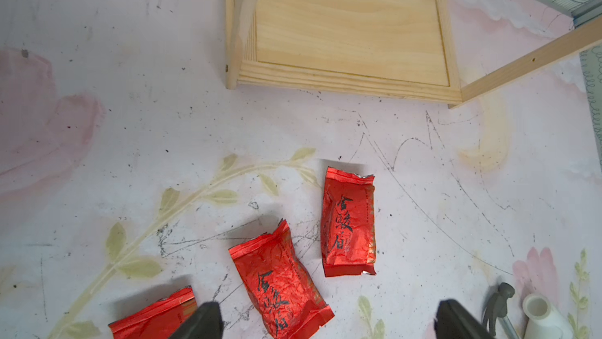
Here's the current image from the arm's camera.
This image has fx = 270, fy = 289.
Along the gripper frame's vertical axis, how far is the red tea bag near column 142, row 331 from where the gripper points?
down by 10.7 centimetres

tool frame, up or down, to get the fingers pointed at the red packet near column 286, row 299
down

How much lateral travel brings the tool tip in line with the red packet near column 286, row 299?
left by 3.5 centimetres

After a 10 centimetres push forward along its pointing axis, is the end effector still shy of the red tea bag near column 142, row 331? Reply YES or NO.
NO

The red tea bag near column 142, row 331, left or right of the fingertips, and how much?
left by 13.7 centimetres

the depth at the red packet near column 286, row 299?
23.0 centimetres

